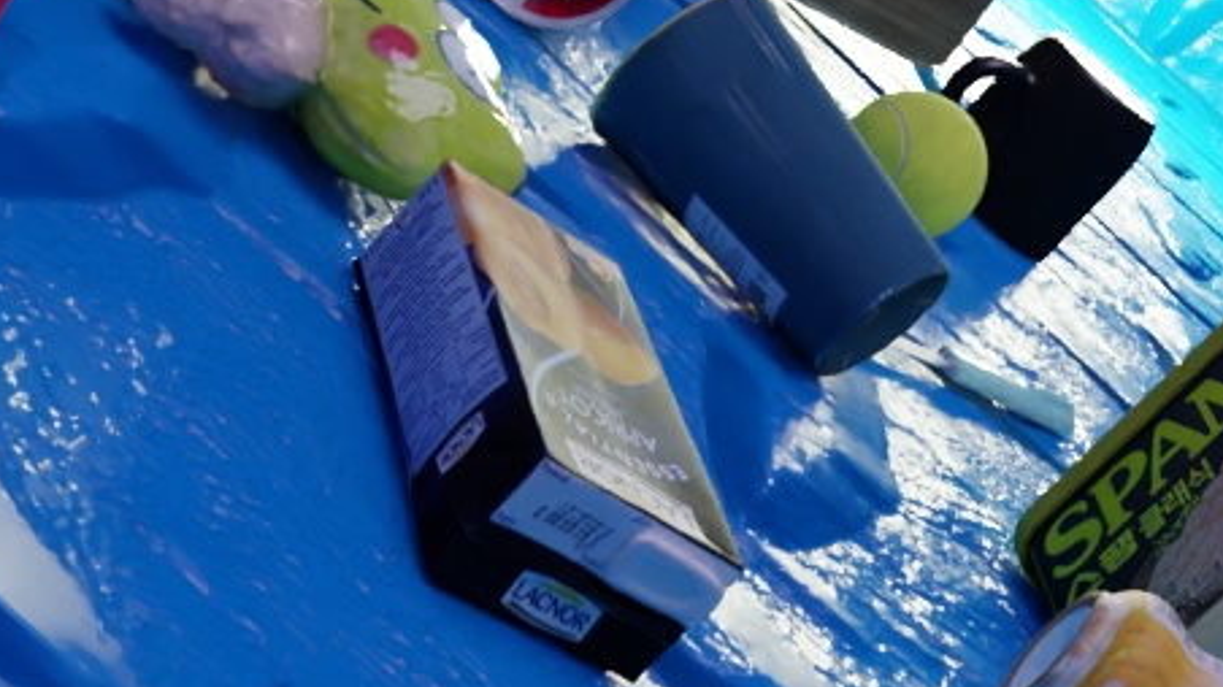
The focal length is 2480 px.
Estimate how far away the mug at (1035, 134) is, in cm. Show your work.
Opposite edges: (1110, 75), (976, 218)
Physical size: about 10.2 cm
Size in the image = sqrt((1110 - 976)^2 + (218 - 75)^2) = 196 px
Distance = focal length * physical size / size in the image = 2480 * 10.2 / 196 = 129.1 cm
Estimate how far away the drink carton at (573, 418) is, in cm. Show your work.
Opposite edges: (424, 186), (636, 676)
Physical size: about 12.5 cm
Size in the image = sqrt((636 - 424)^2 + (676 - 186)^2) = 534 px
Distance = focal length * physical size / size in the image = 2480 * 12.5 / 534 = 58.1 cm
